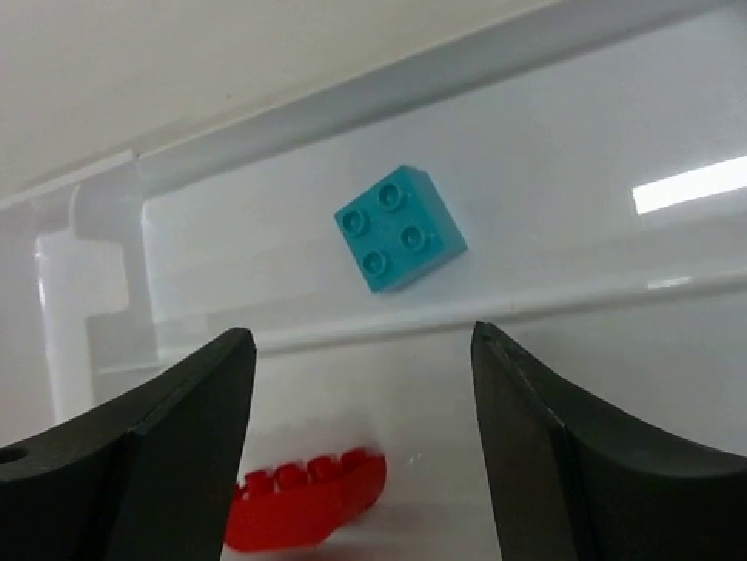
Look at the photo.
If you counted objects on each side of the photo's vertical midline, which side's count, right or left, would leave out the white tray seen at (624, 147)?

left

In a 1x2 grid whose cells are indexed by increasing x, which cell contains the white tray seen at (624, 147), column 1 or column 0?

column 1

